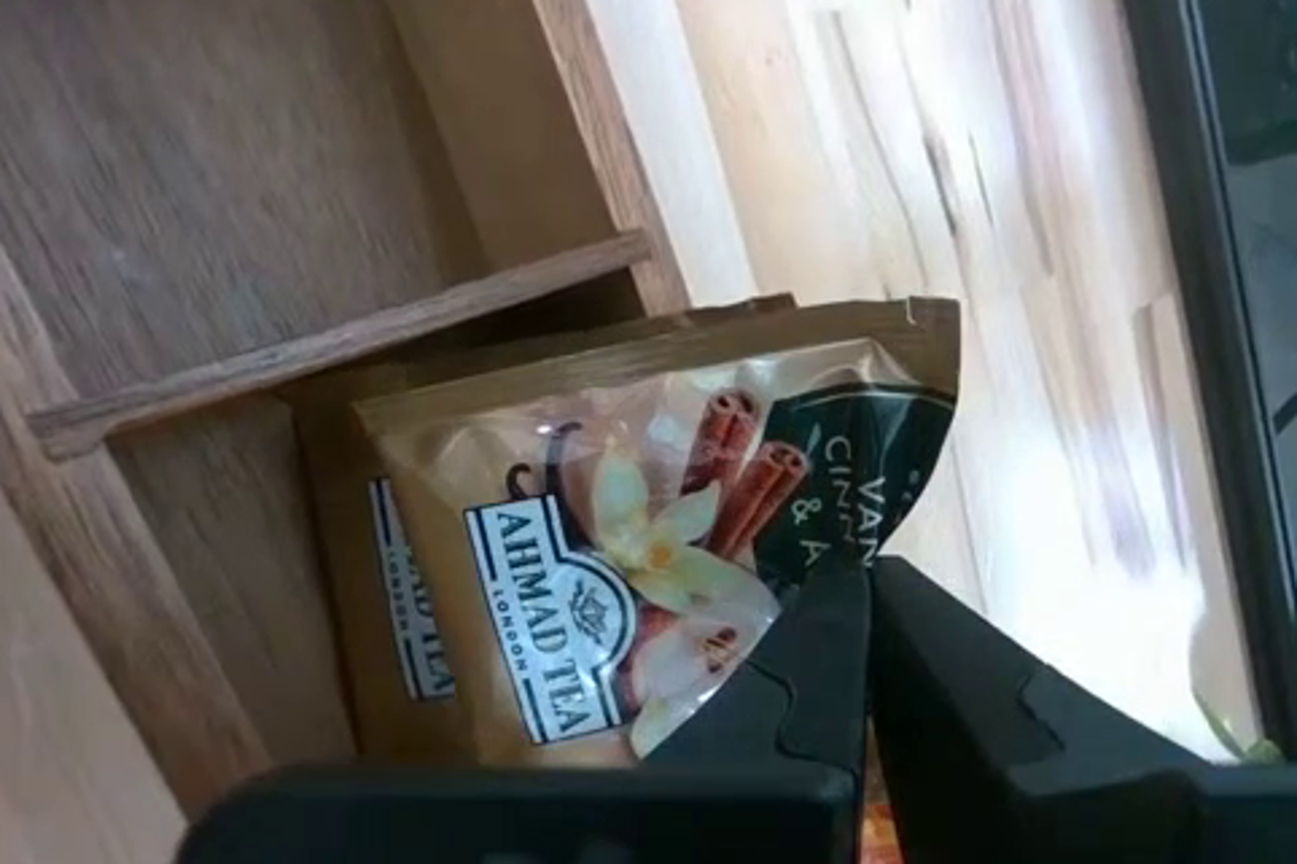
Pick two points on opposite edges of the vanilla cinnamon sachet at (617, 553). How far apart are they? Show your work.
Actual span ≈ 6.3 cm
Edges: (434, 595), (923, 485)
Span in pixels = √((923 − 434)² + (595 − 485)²) = 501 px
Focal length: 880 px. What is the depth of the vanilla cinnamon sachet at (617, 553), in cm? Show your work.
Distance = focal length × actual span ÷ span in pixels = 880 × 6.3 ÷ 501 = 11.1 cm
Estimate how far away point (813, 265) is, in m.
0.21
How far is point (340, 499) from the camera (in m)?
0.12
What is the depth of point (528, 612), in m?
0.11
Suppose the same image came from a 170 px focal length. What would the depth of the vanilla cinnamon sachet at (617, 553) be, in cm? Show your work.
Distance = focal length × actual span ÷ span in pixels = 170 × 6.3 ÷ 501 = 2.1 cm
